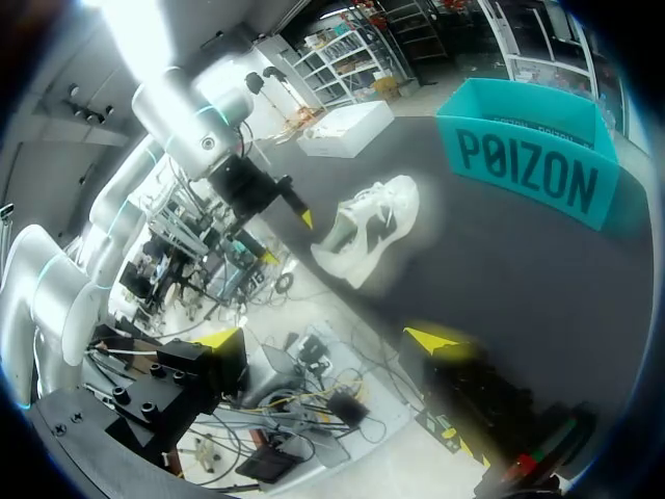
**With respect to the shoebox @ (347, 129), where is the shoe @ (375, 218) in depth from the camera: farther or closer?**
Closer.

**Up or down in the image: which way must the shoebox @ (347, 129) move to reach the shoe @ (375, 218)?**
Down.

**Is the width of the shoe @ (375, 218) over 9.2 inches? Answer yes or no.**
No.

